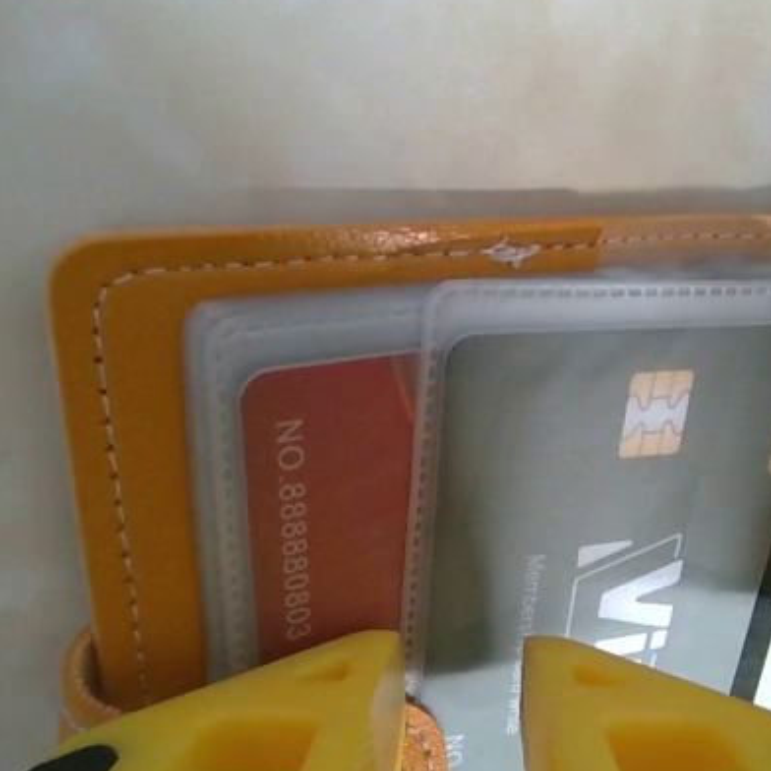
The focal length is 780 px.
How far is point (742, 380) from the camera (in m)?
0.098
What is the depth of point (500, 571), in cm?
9.4
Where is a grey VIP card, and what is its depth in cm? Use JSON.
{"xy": [628, 471], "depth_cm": 9.5}
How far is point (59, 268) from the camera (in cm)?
6.6
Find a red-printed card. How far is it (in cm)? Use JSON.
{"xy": [331, 429], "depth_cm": 7.9}
